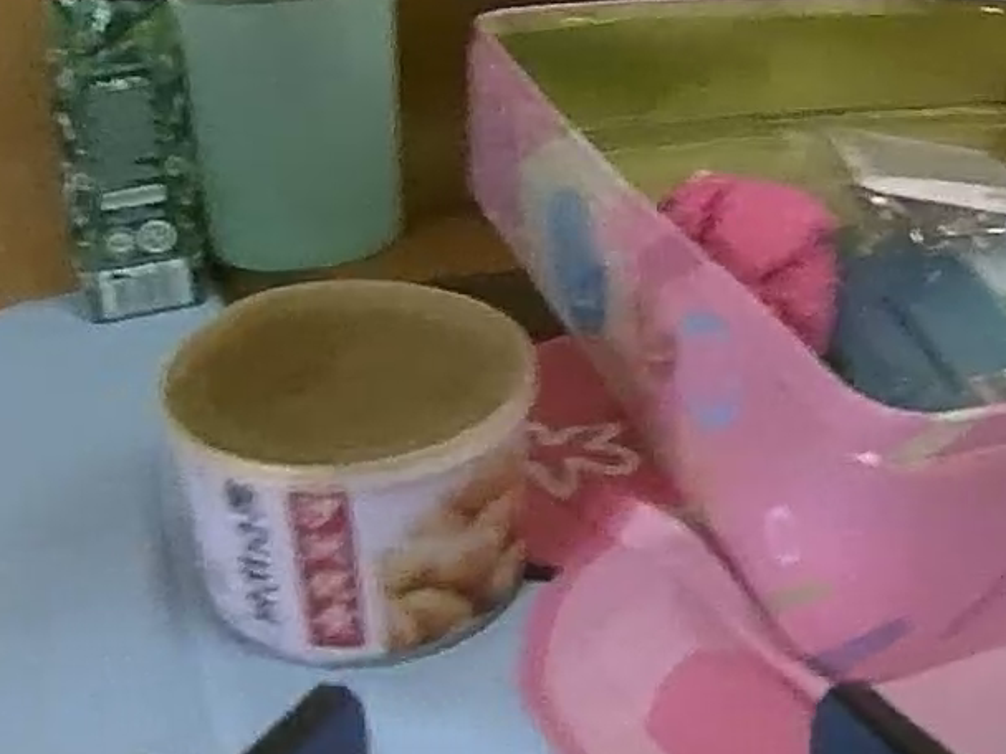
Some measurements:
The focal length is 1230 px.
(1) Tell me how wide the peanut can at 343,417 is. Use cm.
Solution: 7.3 cm
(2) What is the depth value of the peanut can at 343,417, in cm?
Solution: 25.2 cm
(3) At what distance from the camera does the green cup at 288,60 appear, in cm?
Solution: 38.7 cm
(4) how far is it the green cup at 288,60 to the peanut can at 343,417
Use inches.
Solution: 7.4 in
